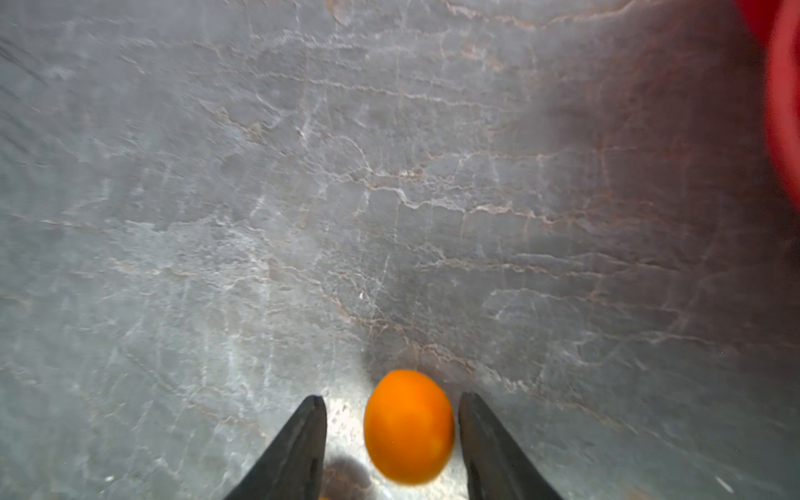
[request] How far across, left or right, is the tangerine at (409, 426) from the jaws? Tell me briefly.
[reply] Around 0.005 meters right.
